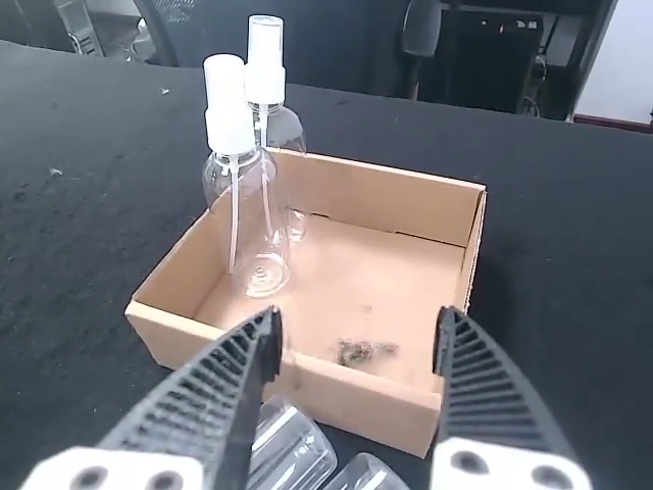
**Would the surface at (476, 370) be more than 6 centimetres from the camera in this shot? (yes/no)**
Yes

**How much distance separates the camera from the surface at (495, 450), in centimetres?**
Somewhere near 8 centimetres.

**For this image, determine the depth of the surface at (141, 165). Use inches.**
15 inches or so.

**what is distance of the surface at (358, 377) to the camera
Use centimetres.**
It's about 19 centimetres away.

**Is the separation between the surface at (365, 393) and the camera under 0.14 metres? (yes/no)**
No

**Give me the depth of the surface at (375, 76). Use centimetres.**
Close to 74 centimetres.

